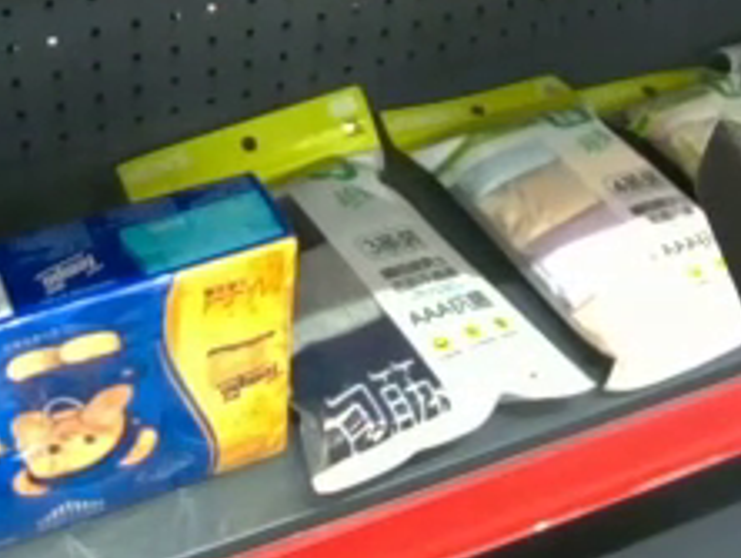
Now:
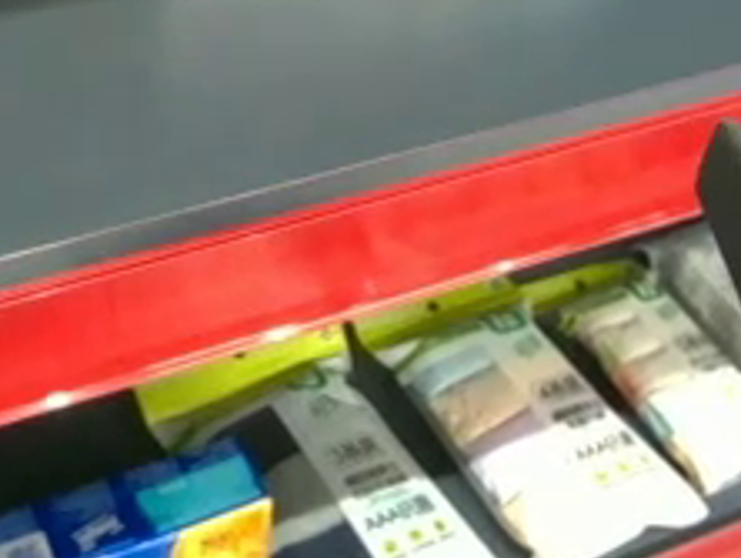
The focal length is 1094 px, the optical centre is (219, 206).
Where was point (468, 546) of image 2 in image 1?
[537, 347]
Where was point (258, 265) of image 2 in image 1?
out of view
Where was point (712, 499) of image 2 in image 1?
out of view
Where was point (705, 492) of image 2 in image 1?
out of view
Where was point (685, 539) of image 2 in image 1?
out of view
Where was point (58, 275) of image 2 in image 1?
out of view
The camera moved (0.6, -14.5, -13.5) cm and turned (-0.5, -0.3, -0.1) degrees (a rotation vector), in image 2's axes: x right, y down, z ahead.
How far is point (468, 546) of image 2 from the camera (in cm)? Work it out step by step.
Match in image 1: (537, 347)
Lens distortion: small
With the camera's turn undone = (537, 347) rotated by (0.5, 0.3, 0.1) degrees = (543, 338)
Parallax in y = 338 - 546 = -208 px
Pixels from centre = 338 - 206 = 132 px
Depth = (focal length × move down - pixels from centre × move ahead) / parallax = (1094 × (-14.5) - 132 × (-13.5)) / (-208) = (-15863 - (-1782)) / (-208) = -14081 / (-208) = 67.7 cm
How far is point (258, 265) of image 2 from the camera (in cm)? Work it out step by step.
Match in image 1: out of view, so can't triangulate
Estimated depth ≈ 33.9 cm
